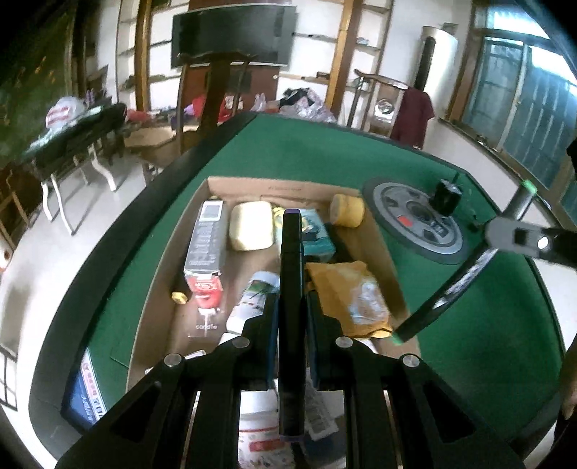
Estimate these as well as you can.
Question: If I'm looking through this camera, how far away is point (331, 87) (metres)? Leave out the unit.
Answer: 1.641

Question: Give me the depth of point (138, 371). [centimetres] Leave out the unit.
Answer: 10.6

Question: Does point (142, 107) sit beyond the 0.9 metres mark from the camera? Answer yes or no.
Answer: yes

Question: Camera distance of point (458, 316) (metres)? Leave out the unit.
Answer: 0.199

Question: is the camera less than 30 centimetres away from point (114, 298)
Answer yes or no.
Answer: yes

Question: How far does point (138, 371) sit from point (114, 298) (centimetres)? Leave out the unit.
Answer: 9.5

